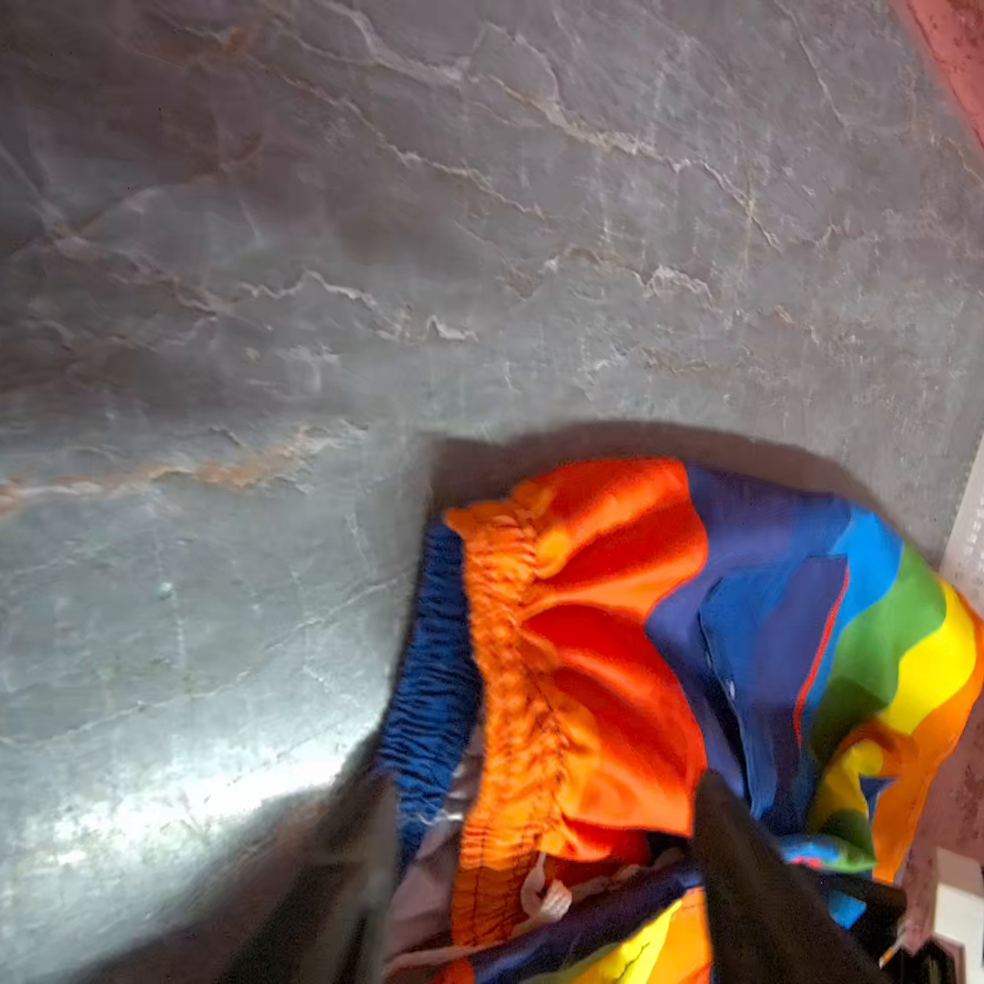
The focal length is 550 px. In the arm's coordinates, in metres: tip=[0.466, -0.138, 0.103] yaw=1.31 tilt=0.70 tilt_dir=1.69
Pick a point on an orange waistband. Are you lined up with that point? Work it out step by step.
Orange waistband: at (513, 680)
Where the gripper would land if it went straight down: (353, 616)
Error right in the image ≈ 0.035 m
Error up in the image ≈ -0.018 m
Image right, in the arm's axes = (cos(yaw), sin(yaw)) = (cos(1.31), sin(1.31)) = (0.258, 0.966)
Image up, in the arm's axes = (-sin(yaw), cos(yaw)) = (-0.966, 0.258)
Move = error right * image right + error up * image up = 0.035 * (0.258, 0.966) + (-0.018) * (-0.966, 0.258) = (0.026, 0.029) m
Goal = tip + move = (0.466, -0.138) + (0.026, 0.029) = (0.492, -0.109) m
Distance to move = sqrt(0.026^2 + 0.029^2) = 0.039 m
Lined up (within 0.02 m)? 0.039 >= 0.02, so no
